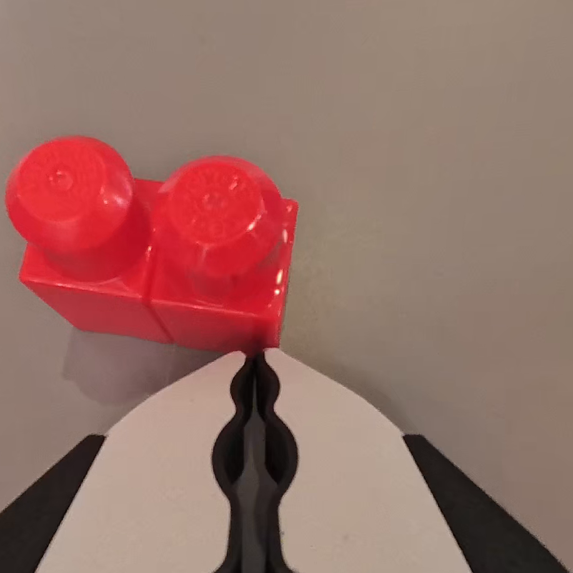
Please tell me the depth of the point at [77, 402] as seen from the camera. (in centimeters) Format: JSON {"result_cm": 14.5}
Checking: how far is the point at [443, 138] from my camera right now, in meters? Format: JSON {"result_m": 0.184}
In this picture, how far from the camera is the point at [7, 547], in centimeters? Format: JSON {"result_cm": 6.4}
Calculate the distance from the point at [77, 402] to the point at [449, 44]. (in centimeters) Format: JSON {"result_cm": 17.3}
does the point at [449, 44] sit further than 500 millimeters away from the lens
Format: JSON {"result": false}
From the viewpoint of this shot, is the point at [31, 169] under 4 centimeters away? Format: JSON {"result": false}
